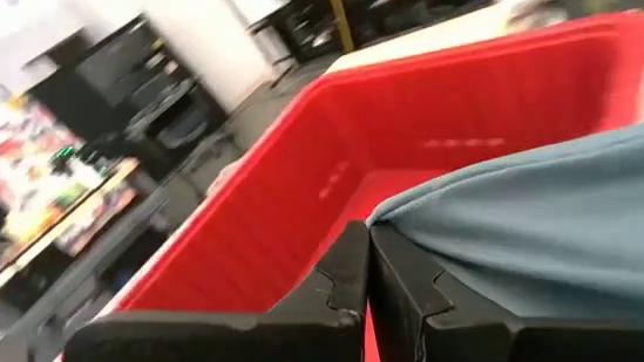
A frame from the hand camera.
Q1. Could you estimate how far the point at (32, 134) is from the camera?
A: 2.9m
B: 4.9m
A1. A

Q2. Determine whether the point at (234, 299) or the point at (68, 305) is closer to the camera.
A: the point at (68, 305)
B: the point at (234, 299)
A2. B

Q3. Depth check: is the point at (590, 41) in front of the point at (94, 94) from the camera's point of view?
A: No
B: Yes
A3. B

Q4. camera-to-point at (313, 33) minus camera-to-point at (502, 342)?
A: 2.9m
B: 0.3m
C: 0.7m
D: 1.4m
A4. A

Q5. How far is the point at (502, 342) to the point at (94, 94)?
A: 3.7m
B: 5.6m
C: 2.5m
A5. A

Q6. What is the true 3D distance from the point at (313, 33) to the point at (68, 305)?
A: 6.3m
B: 0.8m
C: 1.6m
D: 3.1m
A6. D

